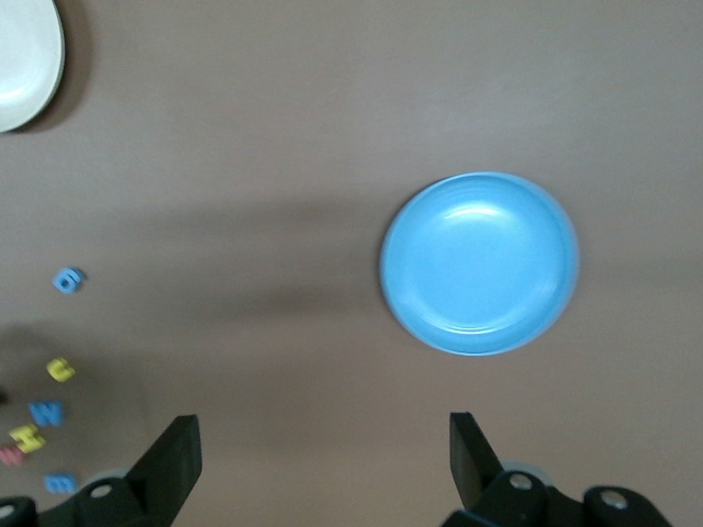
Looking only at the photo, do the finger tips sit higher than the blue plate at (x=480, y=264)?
No.

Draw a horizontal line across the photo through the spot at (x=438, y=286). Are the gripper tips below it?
Yes.

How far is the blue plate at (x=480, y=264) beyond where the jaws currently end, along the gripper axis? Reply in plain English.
Close to 30.0 centimeters.

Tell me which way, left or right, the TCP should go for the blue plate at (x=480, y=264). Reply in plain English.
Right, no doubt.

